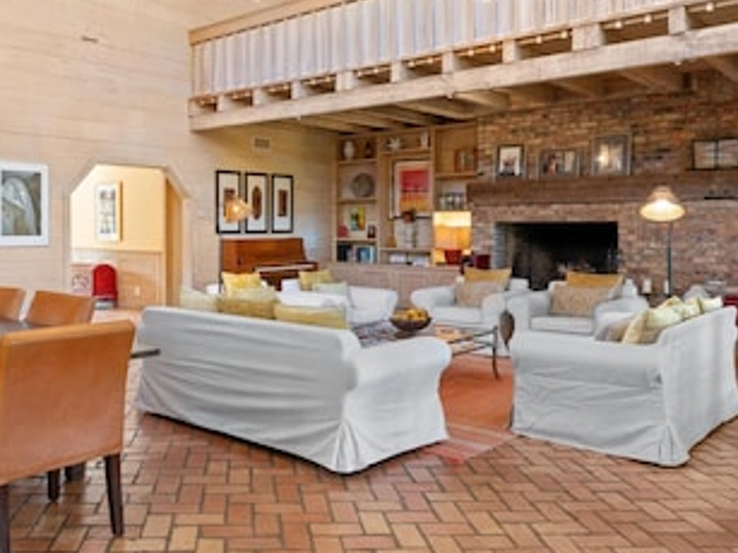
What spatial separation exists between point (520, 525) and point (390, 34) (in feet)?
16.6

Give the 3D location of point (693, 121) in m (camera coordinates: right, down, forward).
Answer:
(3.20, -1.61, 7.83)

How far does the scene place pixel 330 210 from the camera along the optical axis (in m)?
11.1

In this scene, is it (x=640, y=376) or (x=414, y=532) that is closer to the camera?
(x=414, y=532)

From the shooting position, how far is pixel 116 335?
8.45ft

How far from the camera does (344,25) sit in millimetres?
7229

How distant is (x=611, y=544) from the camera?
3061 mm

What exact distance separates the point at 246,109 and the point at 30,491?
224 inches

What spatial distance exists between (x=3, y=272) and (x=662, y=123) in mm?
6934

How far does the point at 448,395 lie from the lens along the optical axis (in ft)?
17.6

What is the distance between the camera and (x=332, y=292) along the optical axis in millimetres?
7408

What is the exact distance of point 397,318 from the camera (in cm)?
537

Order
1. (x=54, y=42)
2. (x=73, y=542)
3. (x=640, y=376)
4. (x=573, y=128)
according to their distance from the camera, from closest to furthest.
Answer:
(x=73, y=542), (x=640, y=376), (x=54, y=42), (x=573, y=128)

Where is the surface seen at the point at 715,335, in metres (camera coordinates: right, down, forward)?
(2.01, 0.33, 4.73)

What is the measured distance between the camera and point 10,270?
6697mm

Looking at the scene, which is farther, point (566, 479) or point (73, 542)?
point (566, 479)

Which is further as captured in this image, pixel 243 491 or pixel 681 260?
pixel 681 260

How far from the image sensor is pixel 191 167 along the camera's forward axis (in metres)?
8.61

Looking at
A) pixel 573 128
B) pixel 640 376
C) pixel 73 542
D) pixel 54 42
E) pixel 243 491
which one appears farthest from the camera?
pixel 573 128

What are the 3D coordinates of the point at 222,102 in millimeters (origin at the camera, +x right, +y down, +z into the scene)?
(-1761, -2091, 8222)

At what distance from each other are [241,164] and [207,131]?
765 mm

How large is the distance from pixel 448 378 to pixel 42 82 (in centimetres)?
494

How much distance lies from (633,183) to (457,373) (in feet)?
10.5
